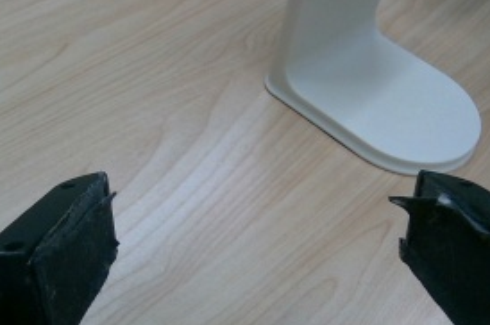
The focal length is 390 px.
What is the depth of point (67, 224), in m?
0.08
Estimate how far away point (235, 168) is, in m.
0.22
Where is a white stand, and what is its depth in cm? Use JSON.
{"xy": [387, 104], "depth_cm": 24.4}
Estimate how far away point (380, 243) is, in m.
0.20
